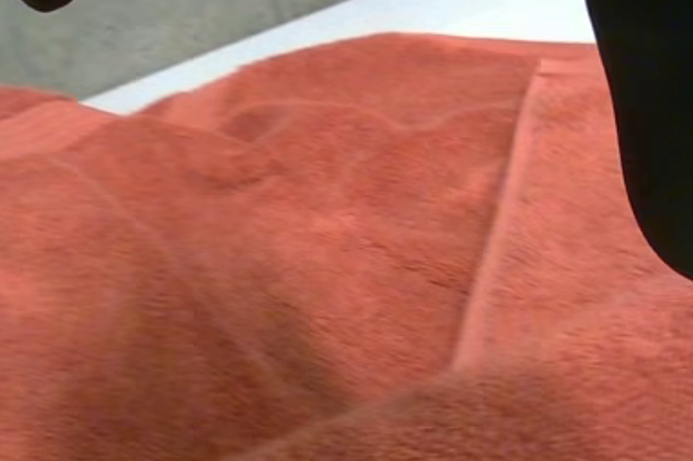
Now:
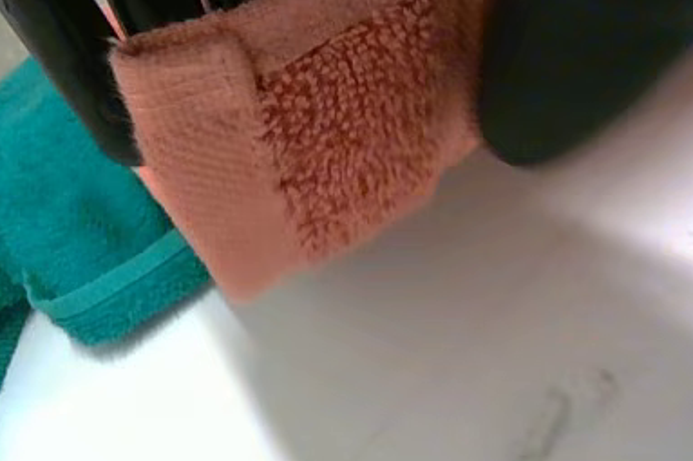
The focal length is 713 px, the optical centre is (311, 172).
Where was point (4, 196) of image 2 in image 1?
out of view
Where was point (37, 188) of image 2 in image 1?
out of view
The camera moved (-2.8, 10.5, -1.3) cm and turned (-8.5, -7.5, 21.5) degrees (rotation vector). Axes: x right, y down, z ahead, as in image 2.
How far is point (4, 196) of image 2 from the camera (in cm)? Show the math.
In image 1: out of view, so can't triangulate
Depth ≈ 27.4 cm
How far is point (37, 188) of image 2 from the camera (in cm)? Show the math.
In image 1: out of view, so can't triangulate
Depth ≈ 27.1 cm
